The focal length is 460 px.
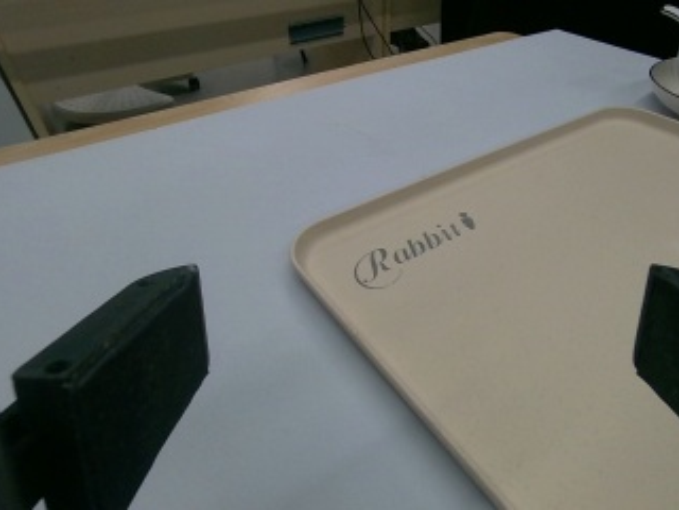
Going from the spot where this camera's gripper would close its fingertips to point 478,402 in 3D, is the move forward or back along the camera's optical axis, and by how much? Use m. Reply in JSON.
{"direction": "forward", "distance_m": 0.097}

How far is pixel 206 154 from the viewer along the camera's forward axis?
418mm

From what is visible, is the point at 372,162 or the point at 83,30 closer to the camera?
the point at 372,162

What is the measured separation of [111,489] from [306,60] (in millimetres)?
2068

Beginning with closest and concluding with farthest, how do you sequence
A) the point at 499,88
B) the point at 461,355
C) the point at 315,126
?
1. the point at 461,355
2. the point at 315,126
3. the point at 499,88

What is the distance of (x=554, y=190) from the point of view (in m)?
0.34

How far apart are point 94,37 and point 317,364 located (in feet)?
4.68

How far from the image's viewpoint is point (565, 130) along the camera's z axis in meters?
0.41

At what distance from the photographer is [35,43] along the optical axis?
4.191 ft

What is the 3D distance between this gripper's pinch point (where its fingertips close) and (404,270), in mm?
171

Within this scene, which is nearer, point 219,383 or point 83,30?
point 219,383

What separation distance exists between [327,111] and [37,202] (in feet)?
0.88

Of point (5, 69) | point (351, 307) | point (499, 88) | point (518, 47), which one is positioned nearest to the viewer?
point (351, 307)

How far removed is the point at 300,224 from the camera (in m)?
0.33

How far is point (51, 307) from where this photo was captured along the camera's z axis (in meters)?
0.28

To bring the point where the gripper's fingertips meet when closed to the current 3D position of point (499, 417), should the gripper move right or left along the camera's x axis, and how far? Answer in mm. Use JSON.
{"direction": "right", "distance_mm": 55}

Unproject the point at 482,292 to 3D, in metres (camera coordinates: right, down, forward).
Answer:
(0.084, 0.022, 0.264)

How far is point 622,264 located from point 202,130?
0.38 metres

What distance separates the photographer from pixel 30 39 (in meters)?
1.27

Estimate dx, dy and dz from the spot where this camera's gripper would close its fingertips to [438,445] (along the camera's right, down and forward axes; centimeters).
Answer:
(2.6, 7.5, 8.5)

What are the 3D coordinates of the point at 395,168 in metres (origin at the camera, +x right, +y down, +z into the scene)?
(0.047, -0.071, 0.379)

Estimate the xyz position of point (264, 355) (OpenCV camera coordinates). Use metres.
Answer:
(-0.038, 0.052, 0.241)

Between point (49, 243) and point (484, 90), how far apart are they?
43.6cm

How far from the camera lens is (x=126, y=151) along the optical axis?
432mm

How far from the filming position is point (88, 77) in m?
1.37

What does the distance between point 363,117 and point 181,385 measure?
41.2cm

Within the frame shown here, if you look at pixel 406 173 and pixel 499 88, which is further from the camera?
pixel 499 88
